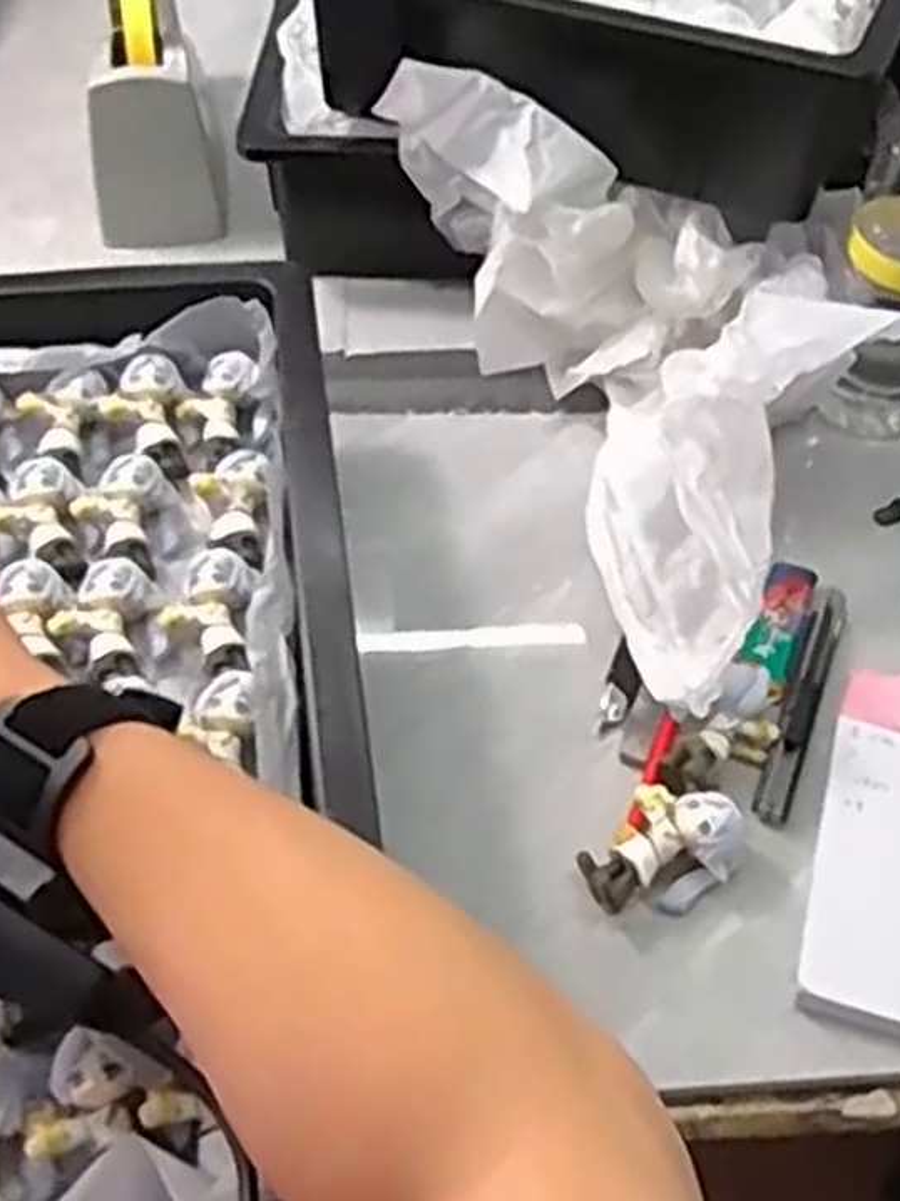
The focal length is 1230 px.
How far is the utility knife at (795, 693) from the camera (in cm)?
52.8
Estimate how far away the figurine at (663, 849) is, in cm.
46.7
